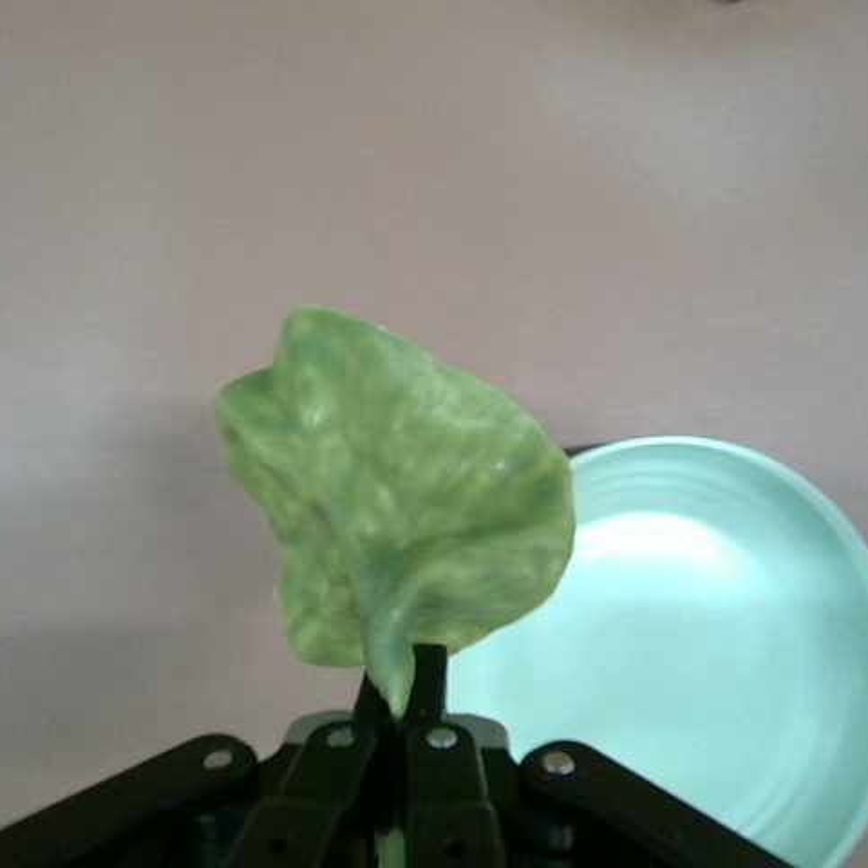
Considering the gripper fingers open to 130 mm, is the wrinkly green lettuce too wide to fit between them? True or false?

false

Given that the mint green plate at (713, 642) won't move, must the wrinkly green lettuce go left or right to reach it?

right

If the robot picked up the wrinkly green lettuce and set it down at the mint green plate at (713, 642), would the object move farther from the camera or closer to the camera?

farther

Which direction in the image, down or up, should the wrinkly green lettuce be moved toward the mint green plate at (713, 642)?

down

